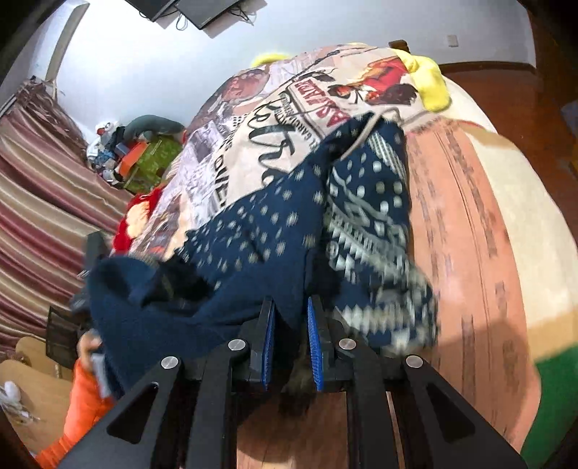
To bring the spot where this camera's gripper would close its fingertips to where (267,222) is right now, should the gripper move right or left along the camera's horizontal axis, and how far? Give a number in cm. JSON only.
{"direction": "left", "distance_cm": 2.5}

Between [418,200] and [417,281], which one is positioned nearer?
[417,281]

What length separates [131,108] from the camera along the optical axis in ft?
3.960

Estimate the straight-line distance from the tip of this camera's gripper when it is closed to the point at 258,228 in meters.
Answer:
0.124

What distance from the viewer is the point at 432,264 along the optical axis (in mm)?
145

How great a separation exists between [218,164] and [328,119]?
0.797 ft

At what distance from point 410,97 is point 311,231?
0.300 metres

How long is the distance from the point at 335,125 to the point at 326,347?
0.293 metres

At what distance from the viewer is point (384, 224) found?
0.178m

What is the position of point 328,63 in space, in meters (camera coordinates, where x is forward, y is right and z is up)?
(0.396, 0.089, 0.432)

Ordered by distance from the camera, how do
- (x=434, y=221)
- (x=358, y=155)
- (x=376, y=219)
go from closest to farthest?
(x=434, y=221) → (x=376, y=219) → (x=358, y=155)

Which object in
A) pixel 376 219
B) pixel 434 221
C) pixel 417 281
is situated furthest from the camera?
pixel 376 219

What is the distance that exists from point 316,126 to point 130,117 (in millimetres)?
1933

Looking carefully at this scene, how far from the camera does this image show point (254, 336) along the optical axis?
83 mm

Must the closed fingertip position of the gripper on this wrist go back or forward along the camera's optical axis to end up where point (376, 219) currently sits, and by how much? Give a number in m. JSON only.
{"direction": "forward", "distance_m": 0.055}

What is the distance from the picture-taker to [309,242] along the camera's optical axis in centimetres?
17.7

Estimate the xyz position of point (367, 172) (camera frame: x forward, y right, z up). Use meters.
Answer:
(0.186, 0.069, 0.064)

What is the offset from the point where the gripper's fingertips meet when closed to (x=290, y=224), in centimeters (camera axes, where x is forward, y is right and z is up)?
(6.4, -0.2, 5.3)

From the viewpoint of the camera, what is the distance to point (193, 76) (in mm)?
1116

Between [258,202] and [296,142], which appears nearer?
[258,202]

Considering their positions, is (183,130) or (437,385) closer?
(437,385)

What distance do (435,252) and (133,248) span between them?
0.665 m

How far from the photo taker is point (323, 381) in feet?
0.207

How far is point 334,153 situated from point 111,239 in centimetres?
200.9

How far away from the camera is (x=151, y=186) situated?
4.881 ft

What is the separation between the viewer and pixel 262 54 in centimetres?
103.0

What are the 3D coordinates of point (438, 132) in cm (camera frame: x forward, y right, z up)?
(17.6, 15.6, 11.8)
